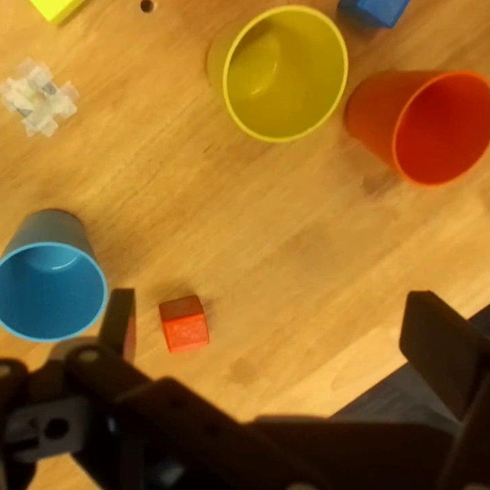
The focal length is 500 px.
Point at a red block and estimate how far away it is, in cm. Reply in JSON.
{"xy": [184, 326], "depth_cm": 43.1}
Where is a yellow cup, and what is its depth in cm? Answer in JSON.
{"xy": [280, 77], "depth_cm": 36.6}
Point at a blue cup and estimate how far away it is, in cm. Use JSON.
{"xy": [46, 293], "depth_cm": 38.6}
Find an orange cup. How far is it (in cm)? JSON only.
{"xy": [446, 128], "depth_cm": 37.4}
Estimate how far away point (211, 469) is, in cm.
7.6
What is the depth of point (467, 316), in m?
0.53
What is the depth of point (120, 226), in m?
0.41
